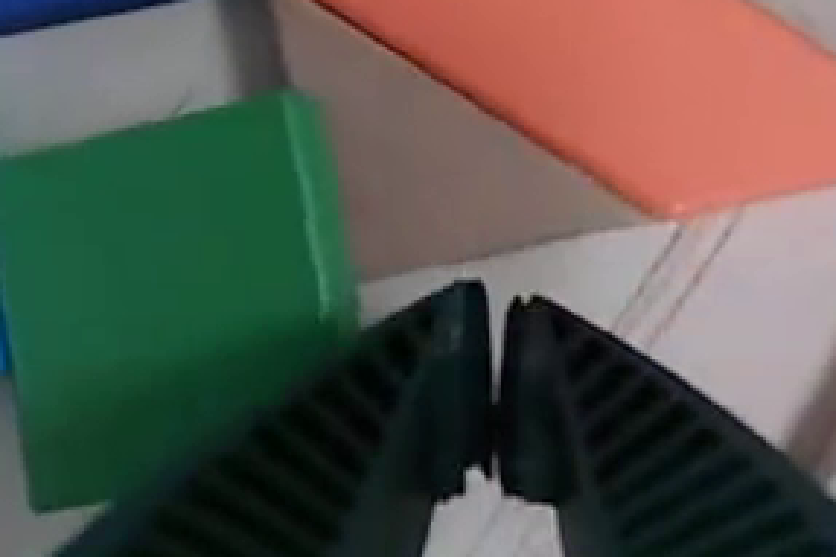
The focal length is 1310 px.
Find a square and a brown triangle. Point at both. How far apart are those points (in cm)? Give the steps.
Square: at (170, 258), depth ≈ 12.8 cm
Brown triangle: at (444, 185), depth ≈ 13.5 cm
Gap across the image ≈ 2.7 cm
Depth gap = 13.5 − 12.8 = 0.7 cm
Total distance = √(gap across the image² + depth gap²) = √(2.7² + 0.7²) = 2.8 cm
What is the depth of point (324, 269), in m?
0.128
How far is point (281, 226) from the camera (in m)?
0.128
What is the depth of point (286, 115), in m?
0.130
